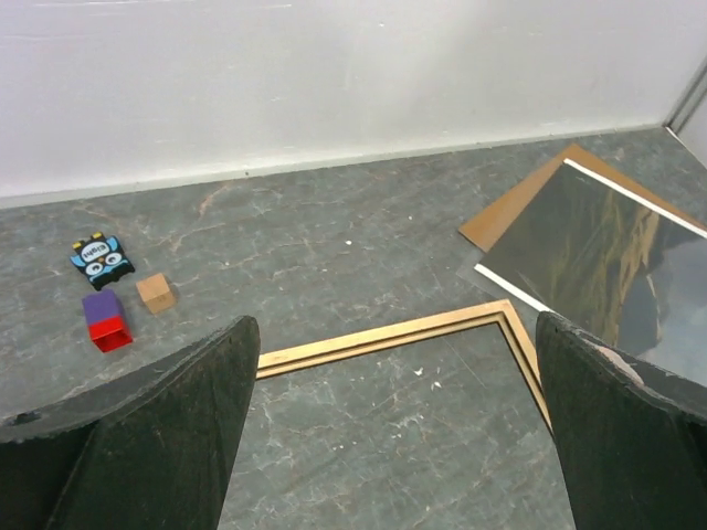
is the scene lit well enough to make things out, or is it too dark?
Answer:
It's lit well enough, with the objects on the surface all easy to make out.
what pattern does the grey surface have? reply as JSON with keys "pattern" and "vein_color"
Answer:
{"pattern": "marble-like veining", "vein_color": "whitish"}
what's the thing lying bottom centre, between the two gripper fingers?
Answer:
It's a gold-coloured frame, with one corner and parts of two sides in view.
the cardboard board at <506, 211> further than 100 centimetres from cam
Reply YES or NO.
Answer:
NO.
